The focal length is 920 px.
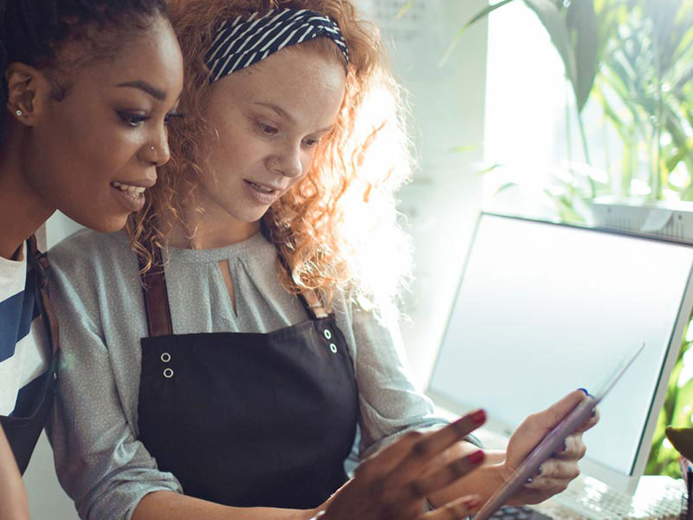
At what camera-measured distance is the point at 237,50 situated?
115cm

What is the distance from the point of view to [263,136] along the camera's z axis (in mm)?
1165

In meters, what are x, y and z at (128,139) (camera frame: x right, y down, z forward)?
(-0.21, -0.11, 0.86)

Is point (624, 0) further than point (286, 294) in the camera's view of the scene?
Yes

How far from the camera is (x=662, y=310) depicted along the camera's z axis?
1390 millimetres

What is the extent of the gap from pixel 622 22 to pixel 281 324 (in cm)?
119

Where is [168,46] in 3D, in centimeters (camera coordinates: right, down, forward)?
(-17, -20, 87)

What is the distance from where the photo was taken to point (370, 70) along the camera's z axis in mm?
1331

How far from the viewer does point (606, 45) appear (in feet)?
6.12

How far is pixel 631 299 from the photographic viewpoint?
1.44m

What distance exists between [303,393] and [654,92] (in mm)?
1180

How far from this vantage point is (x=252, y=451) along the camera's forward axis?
118 centimetres

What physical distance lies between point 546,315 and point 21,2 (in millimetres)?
1053

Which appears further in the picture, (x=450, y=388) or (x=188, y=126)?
(x=450, y=388)

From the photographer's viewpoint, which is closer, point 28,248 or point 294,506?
point 28,248

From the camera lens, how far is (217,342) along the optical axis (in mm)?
1192

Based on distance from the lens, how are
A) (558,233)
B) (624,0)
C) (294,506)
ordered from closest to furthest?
(294,506) < (558,233) < (624,0)

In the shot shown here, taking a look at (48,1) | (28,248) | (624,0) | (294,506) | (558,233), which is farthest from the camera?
(624,0)

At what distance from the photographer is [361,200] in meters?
1.42

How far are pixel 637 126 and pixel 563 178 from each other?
0.22 m

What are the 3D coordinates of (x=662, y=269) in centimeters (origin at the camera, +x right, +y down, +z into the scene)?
(45, 1, 140)

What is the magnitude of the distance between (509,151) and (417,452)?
158 centimetres

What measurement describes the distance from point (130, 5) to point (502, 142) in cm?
151
